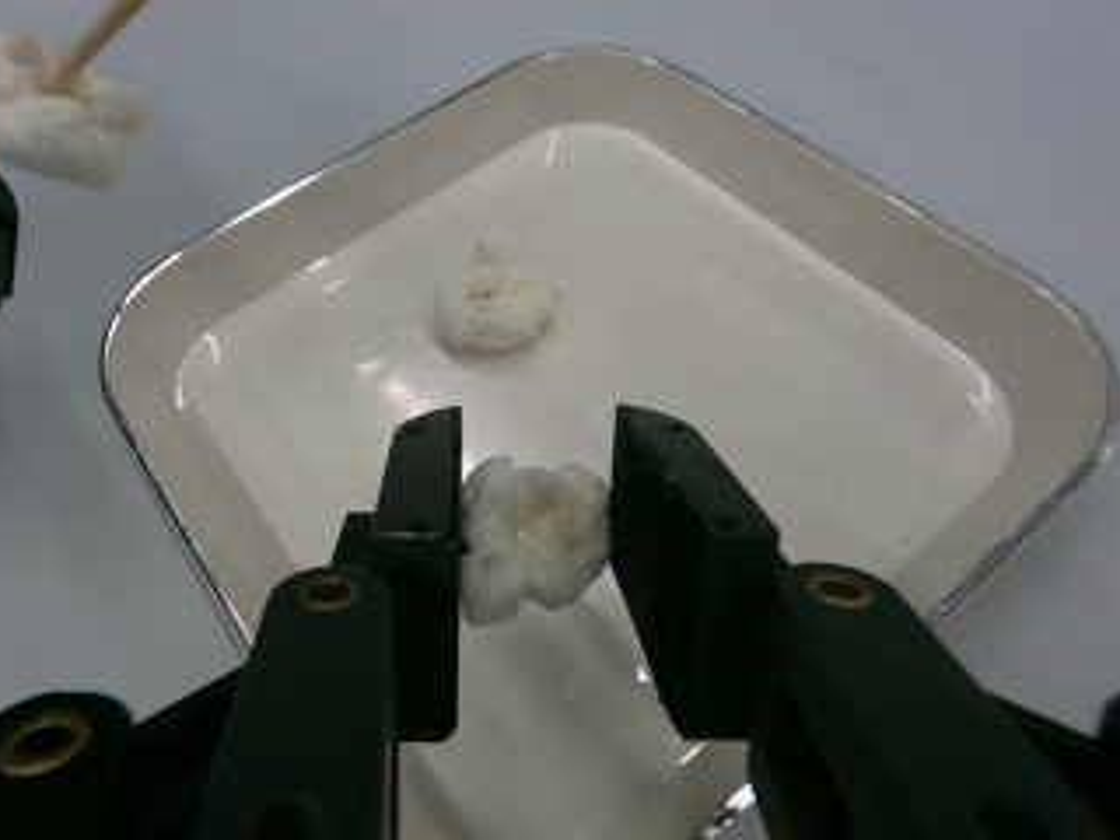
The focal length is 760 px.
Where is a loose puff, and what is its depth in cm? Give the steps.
Position in the image: (491, 306)
Opposite edges: (447, 282), (535, 339)
Span in pixels = √((535 - 447)² + (339 - 282)²) = 105 px
Actual span ≈ 2.2 cm
Distance = focal length × actual span / span in pixels = 760 × 2.2 / 105 = 15.9 cm
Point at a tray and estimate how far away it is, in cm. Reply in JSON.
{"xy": [134, 358], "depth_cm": 16.2}
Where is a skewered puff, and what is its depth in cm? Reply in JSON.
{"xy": [50, 106], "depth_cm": 11.1}
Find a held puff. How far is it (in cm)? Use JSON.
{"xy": [530, 533], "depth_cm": 9.3}
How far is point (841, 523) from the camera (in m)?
0.135
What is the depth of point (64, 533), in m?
0.154
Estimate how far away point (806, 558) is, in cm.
13.2
